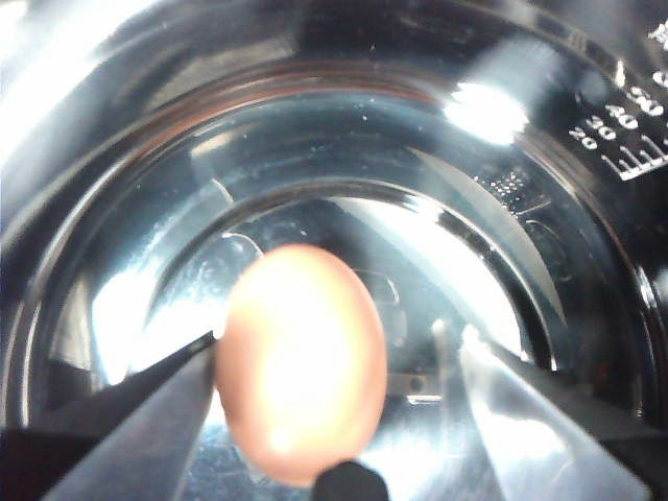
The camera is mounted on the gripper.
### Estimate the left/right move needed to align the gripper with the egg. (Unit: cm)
Just about 0.8 centimetres left.

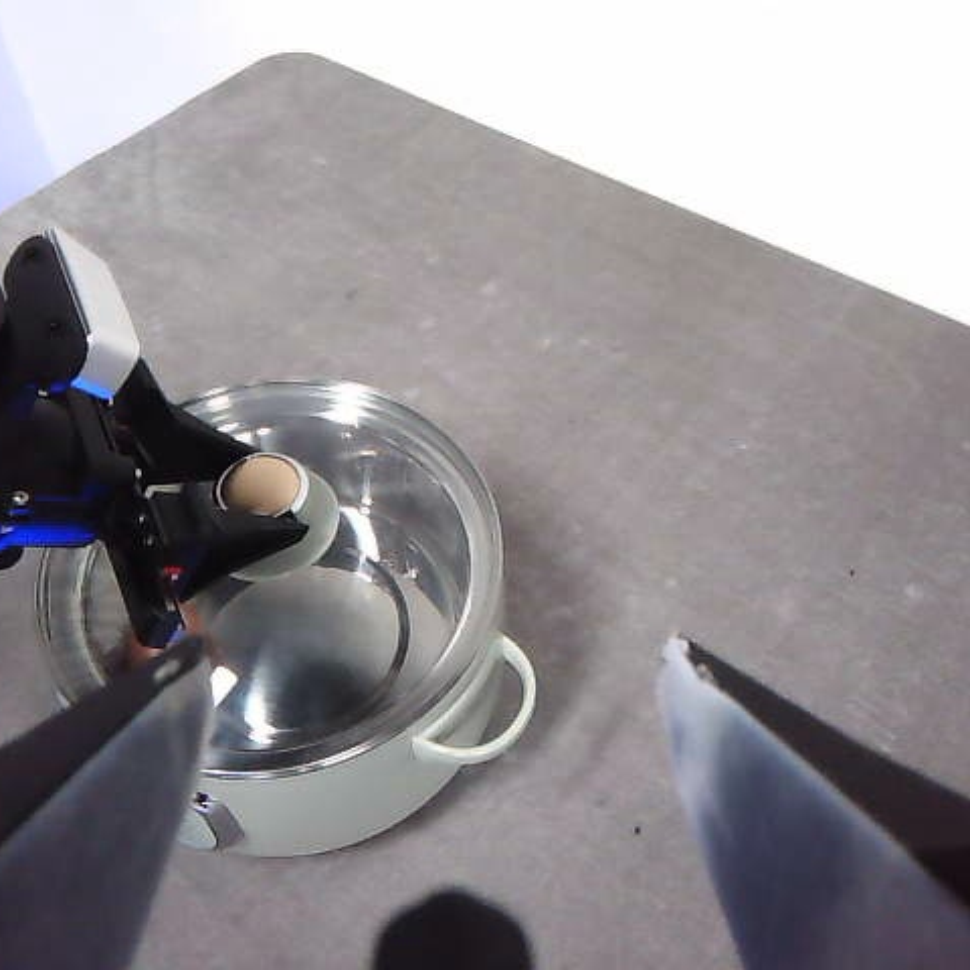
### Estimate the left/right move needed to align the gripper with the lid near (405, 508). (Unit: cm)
Just about 1.9 centimetres left.

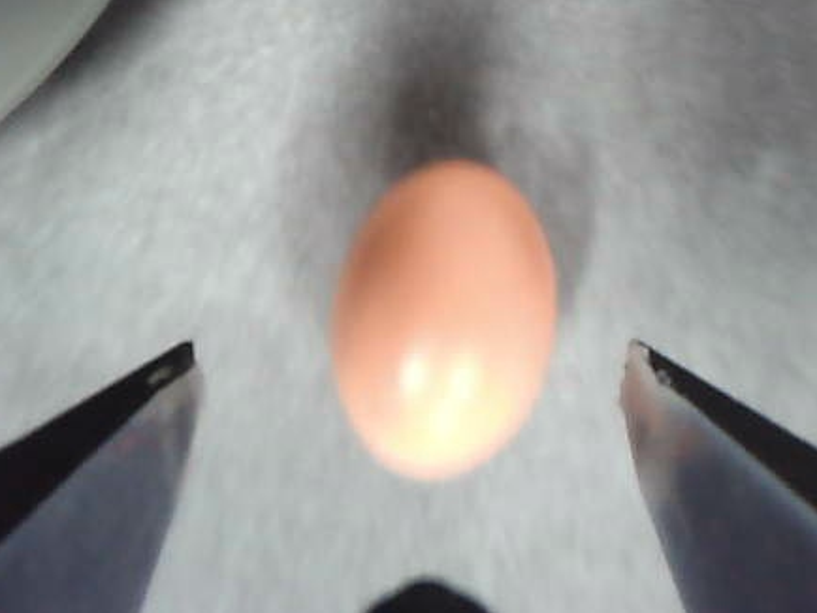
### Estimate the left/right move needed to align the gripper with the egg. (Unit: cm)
Just about 0.6 centimetres right.

